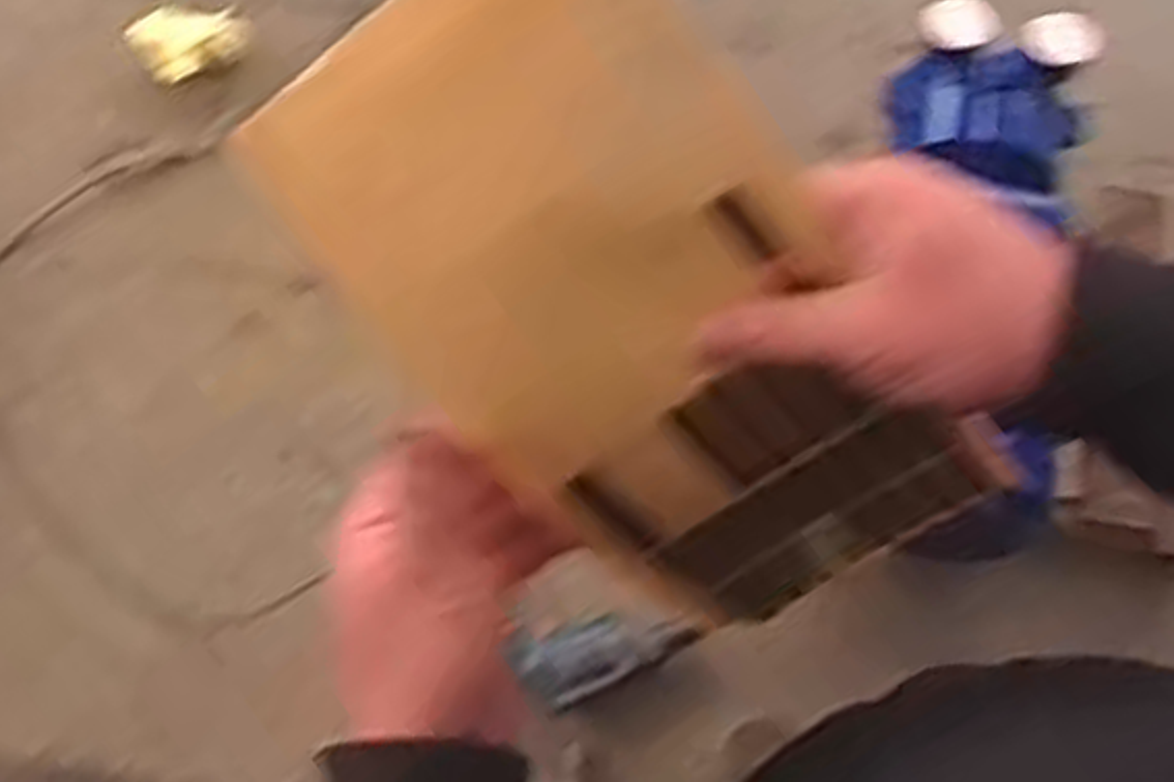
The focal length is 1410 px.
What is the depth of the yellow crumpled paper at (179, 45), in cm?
183.1
